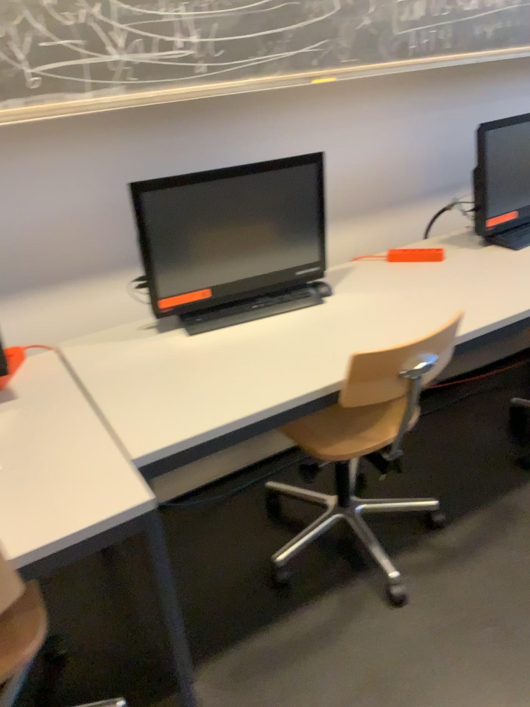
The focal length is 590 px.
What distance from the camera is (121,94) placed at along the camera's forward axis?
1.56 m

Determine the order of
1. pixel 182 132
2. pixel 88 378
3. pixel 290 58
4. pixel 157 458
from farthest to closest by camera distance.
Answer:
pixel 182 132, pixel 290 58, pixel 88 378, pixel 157 458

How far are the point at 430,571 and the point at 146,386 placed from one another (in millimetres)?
1029

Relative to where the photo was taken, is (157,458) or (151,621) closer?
(157,458)

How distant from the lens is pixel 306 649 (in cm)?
159

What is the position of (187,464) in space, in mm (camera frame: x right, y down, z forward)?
(-289, 449, 2248)

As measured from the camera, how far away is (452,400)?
259 centimetres

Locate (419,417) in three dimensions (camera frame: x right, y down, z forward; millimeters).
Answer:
(659, 301, 2502)

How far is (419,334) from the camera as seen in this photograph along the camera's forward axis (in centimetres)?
162

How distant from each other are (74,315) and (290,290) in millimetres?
715

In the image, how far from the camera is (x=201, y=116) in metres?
1.94

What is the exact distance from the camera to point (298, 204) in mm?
1787

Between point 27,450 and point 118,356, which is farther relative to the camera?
point 118,356

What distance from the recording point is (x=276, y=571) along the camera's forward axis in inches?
72.0

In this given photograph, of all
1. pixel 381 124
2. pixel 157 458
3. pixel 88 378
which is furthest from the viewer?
pixel 381 124

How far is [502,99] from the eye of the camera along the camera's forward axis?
8.37 ft

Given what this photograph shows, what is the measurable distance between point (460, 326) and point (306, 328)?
16.6 inches

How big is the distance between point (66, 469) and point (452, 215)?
1975mm

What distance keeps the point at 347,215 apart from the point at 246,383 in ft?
3.92

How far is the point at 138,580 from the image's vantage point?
1851mm

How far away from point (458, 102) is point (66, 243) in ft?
5.54

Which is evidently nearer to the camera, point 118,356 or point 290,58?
point 118,356

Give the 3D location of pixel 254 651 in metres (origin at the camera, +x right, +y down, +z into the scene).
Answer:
(-0.03, 0.82, 1.59)
